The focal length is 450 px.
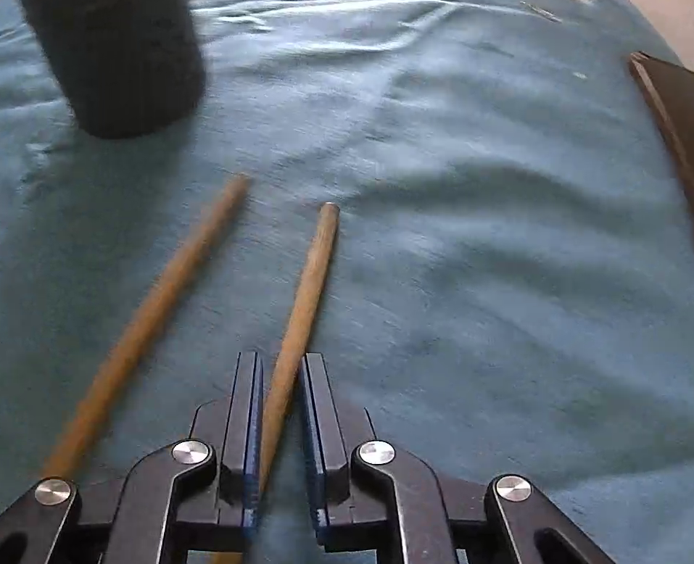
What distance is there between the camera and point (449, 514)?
0.07 metres

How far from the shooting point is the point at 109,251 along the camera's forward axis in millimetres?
154

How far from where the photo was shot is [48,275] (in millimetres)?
148

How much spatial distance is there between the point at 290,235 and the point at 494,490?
4.39 inches

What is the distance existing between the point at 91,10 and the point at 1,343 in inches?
5.35

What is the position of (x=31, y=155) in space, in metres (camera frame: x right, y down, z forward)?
(-0.162, -0.065, 0.182)

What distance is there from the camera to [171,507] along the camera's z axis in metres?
0.07

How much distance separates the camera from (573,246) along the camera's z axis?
0.514ft

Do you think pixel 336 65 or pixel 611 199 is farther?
pixel 336 65

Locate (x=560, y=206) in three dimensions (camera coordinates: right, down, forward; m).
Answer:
(0.089, -0.029, 0.166)

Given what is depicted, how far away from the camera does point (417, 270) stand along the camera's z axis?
15.1 centimetres

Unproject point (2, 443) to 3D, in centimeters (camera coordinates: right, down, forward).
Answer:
(-11.6, 6.0, 11.3)

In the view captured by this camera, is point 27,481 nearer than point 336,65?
Yes

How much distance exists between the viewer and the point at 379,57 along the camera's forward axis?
0.21 metres

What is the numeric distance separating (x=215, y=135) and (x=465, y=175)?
11.0 centimetres

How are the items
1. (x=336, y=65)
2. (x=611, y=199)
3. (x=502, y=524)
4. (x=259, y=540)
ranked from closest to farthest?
(x=502, y=524), (x=259, y=540), (x=611, y=199), (x=336, y=65)

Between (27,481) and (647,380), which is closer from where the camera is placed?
(27,481)

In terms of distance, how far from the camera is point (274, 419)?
123 mm

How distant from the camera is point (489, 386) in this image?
0.13 meters

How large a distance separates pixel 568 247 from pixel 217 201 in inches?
5.44

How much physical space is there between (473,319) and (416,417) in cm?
3.8

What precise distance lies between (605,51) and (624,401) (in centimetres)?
23.0

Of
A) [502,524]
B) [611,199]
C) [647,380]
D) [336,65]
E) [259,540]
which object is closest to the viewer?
[502,524]
